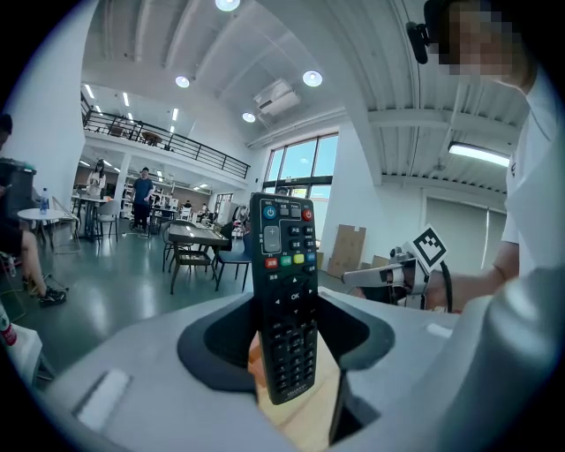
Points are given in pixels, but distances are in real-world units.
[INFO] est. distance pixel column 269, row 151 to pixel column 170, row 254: 5.67 m
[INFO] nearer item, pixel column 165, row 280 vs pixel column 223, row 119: pixel column 165, row 280
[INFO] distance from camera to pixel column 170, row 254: 1.89 m
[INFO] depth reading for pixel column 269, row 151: 5.69 m
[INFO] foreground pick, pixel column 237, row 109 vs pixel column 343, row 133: pixel column 343, row 133
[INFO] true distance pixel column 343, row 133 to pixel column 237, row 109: 4.61 m
